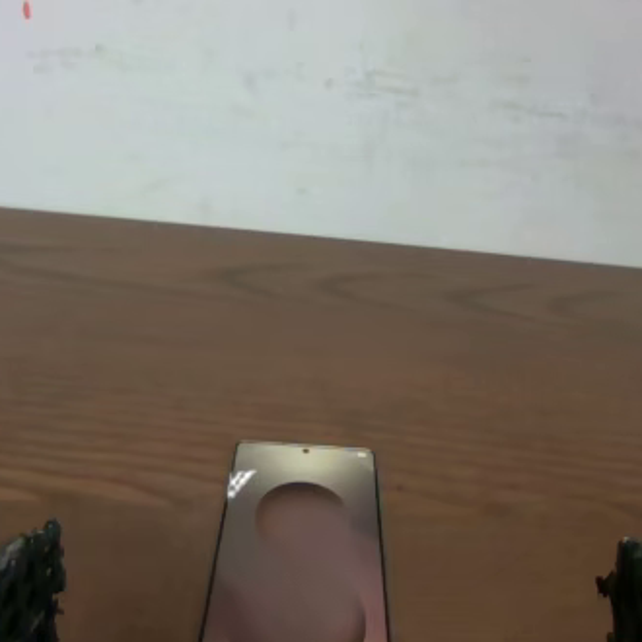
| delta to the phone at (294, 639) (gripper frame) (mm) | left: 21 / down: 141 / forward: 104 |
